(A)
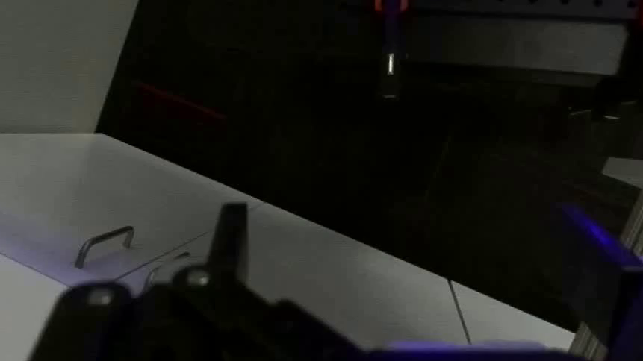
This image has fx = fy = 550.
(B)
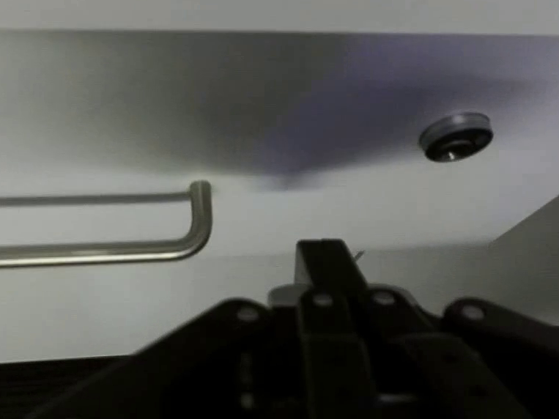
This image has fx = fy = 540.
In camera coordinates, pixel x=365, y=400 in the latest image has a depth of eighty-eight millimetres.
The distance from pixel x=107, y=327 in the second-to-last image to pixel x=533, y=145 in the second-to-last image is one thousand two hundred thirty-eight millimetres.
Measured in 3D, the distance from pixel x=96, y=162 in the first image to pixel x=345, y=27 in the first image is seven hundred fifteen millimetres.
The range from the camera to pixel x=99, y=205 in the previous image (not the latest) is seven hundred eighty-five millimetres.
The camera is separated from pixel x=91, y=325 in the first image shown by ninety-seven millimetres.
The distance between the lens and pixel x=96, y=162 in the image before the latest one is one thousand fifty millimetres.
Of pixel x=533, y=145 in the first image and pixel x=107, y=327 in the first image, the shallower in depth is pixel x=107, y=327 in the first image.
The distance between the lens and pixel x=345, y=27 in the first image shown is five hundred sixteen millimetres.
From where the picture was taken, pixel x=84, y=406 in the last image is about eighty-eight millimetres away.
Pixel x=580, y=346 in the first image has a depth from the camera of five hundred seventy-five millimetres.
